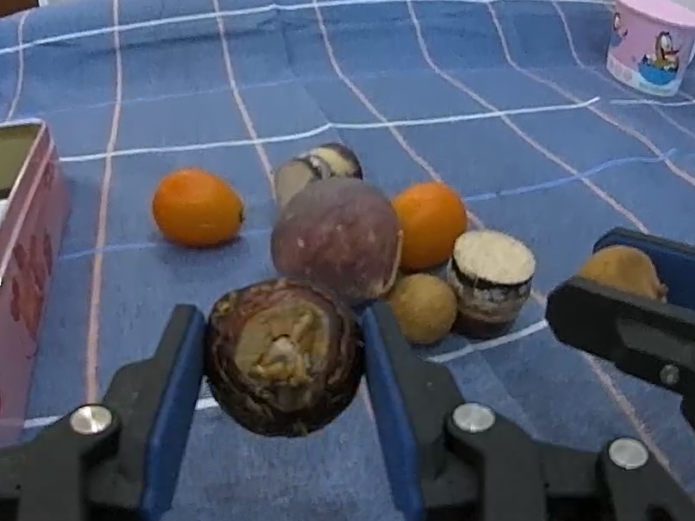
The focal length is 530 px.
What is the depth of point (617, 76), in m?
0.447
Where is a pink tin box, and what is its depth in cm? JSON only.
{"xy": [7, 162], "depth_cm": 25.5}
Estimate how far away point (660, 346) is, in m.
0.090
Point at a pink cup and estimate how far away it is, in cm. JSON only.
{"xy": [653, 41], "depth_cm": 39.5}
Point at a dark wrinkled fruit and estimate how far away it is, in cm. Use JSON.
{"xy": [285, 352], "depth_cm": 10.6}
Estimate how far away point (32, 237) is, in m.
0.198
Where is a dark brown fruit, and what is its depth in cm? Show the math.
Location: (338, 236)
Edges: (281, 209), (398, 261)
Span in pixels = sqrt((398 - 281)^2 + (261 - 209)^2) = 128 px
Actual span: about 4.6 cm
Depth = focal length * actual span / span in pixels = 530 * 4.6 / 128 = 19.0 cm
